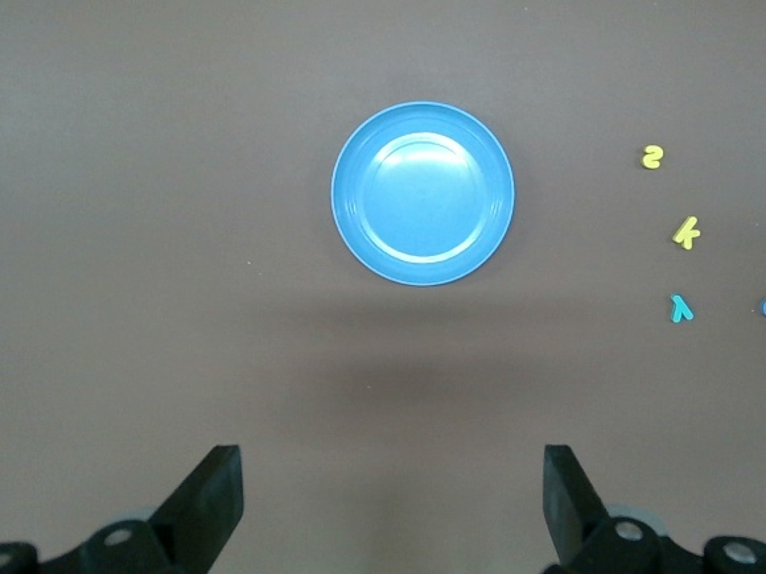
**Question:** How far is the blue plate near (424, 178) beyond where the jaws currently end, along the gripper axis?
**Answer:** Approximately 412 mm.

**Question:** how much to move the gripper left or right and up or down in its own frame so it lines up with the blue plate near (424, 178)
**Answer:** 7 mm right and 119 mm up.

